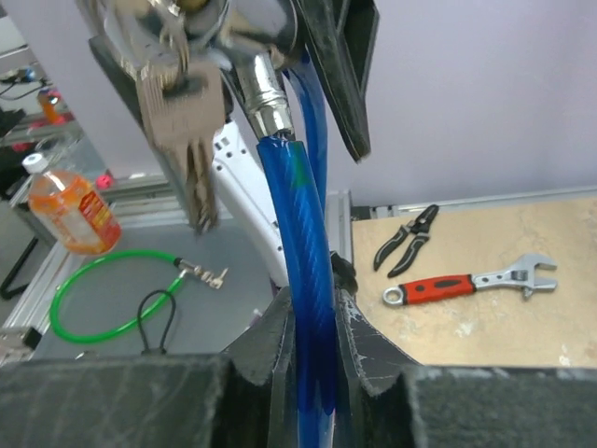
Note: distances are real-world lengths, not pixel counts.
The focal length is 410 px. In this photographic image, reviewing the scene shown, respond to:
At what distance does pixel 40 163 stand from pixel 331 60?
69.3cm

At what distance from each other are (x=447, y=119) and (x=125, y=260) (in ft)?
2.025

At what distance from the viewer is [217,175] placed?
0.442 meters

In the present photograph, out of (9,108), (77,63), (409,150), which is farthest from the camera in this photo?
(9,108)

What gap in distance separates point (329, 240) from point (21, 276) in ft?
6.565

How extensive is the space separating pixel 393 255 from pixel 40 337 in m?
0.583

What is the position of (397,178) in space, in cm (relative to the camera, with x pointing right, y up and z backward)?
(18.5, 8.4, -74.4)

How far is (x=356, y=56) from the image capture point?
157mm

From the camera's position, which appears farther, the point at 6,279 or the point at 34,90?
the point at 6,279

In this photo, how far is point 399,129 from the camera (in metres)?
0.674

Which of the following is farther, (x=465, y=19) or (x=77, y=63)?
(x=77, y=63)

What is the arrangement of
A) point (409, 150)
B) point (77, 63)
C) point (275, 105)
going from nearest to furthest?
point (275, 105)
point (409, 150)
point (77, 63)

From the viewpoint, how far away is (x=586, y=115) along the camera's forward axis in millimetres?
628

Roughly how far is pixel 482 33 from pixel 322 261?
0.591 m

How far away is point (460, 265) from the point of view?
0.614 metres

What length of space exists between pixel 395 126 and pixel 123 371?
0.684m

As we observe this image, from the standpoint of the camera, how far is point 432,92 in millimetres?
624

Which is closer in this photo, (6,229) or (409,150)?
(409,150)

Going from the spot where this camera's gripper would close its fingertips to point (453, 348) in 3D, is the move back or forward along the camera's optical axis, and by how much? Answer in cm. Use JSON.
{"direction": "forward", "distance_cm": 37.4}

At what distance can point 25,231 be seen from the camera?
7.689ft

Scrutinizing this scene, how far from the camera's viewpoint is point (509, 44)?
0.565m

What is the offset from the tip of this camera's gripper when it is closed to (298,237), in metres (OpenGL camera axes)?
(-0.007, 0.025, 0.044)

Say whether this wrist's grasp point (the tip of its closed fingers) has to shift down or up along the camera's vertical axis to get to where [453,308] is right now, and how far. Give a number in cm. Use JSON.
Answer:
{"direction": "down", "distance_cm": 9.2}

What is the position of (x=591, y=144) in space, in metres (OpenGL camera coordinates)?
(0.505, 0.137, -0.662)

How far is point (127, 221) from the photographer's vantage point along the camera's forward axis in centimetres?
84.6

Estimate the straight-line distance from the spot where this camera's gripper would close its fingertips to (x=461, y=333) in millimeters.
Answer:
459

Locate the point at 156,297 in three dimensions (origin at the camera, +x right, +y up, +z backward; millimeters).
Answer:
(-232, -120, -675)
